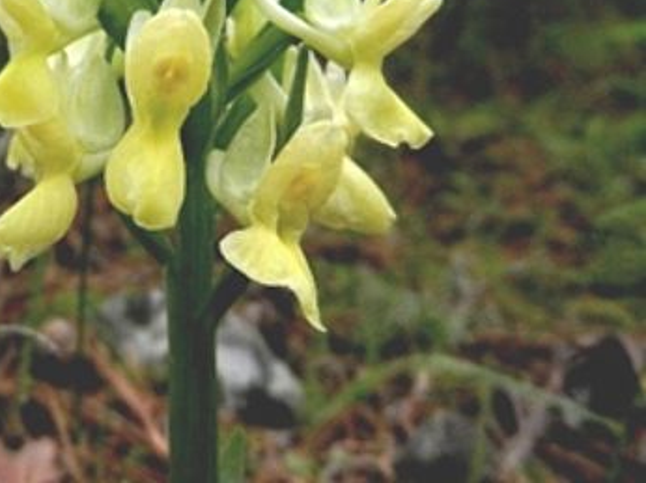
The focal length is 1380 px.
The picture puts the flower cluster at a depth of 5 in.
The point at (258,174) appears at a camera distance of 5 in.
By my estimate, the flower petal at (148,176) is 5 in from the camera.
